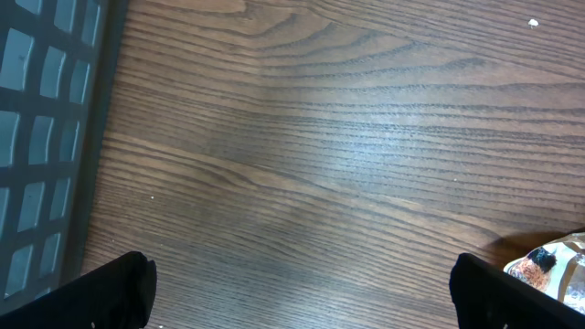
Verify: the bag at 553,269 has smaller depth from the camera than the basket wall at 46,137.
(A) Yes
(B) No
B
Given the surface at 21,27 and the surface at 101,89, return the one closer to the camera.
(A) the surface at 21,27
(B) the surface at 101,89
A
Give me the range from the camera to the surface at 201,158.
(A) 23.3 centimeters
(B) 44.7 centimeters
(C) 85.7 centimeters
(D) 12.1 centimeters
A
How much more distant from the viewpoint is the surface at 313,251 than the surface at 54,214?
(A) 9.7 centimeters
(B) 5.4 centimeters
B
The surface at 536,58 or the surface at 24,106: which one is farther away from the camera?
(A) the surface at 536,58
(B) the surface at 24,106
A
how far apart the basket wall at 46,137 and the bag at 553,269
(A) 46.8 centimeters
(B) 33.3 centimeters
B
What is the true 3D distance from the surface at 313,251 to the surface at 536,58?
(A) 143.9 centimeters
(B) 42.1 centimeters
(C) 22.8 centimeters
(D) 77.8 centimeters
C
